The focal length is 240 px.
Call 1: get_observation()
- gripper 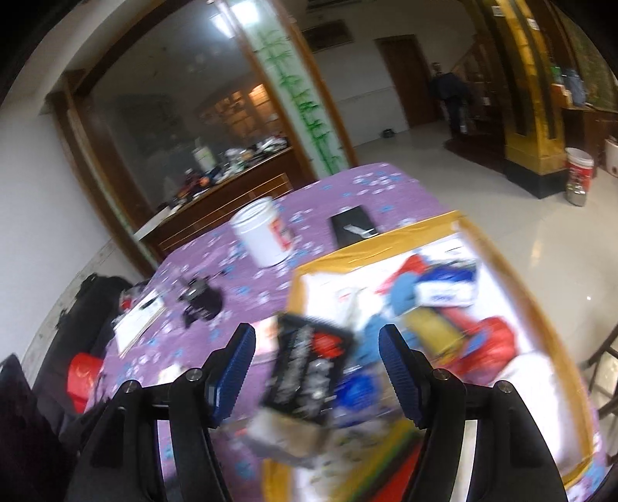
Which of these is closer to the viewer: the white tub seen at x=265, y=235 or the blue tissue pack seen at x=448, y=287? The blue tissue pack
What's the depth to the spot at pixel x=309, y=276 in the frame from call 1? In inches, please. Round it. ~13 inches
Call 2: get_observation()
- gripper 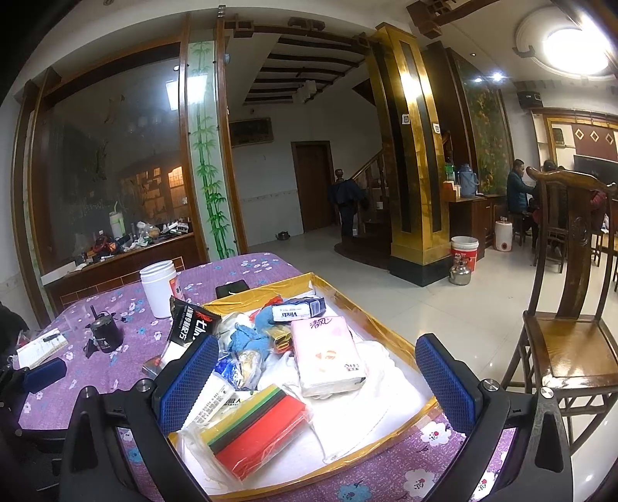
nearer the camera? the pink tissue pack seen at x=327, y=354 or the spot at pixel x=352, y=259 The pink tissue pack seen at x=327, y=354
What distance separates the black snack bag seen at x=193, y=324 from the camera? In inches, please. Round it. ~9 inches
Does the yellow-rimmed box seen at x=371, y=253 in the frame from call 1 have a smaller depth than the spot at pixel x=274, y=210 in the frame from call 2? Yes
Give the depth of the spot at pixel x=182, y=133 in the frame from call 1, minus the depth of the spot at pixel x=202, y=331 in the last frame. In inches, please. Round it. 36 inches
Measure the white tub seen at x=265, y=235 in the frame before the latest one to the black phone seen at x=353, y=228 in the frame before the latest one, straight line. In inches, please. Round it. ~6 inches
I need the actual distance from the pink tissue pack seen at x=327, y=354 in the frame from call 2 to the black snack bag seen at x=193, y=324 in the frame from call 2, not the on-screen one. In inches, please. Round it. ~6 inches
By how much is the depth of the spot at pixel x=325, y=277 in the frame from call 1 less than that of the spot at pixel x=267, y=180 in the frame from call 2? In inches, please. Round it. 165 inches
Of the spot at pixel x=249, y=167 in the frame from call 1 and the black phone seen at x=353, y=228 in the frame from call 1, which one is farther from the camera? The spot at pixel x=249, y=167 in the frame from call 1
